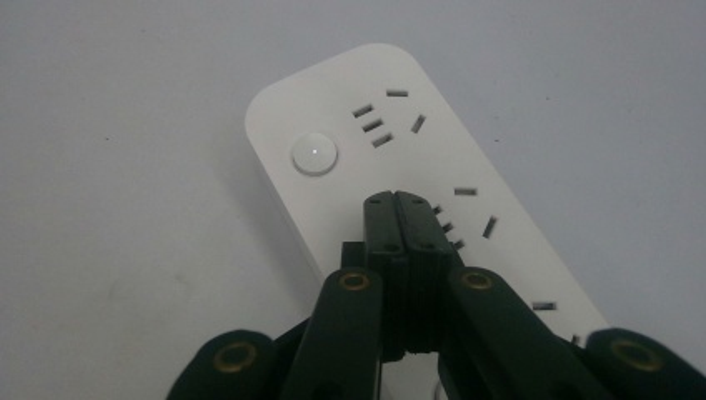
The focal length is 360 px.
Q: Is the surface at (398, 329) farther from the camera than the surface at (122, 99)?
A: no
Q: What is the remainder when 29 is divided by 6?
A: The remainder is 5.
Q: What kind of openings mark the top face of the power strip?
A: The top face is marked with groups of narrow, dark rectangular slots.
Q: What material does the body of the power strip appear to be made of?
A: White plastic
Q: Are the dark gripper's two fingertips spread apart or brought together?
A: The two fingertips are brought together.
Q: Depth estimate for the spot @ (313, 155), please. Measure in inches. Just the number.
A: 5
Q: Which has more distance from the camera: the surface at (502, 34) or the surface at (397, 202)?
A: surface at (502, 34)
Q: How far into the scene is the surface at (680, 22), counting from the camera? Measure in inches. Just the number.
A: 8
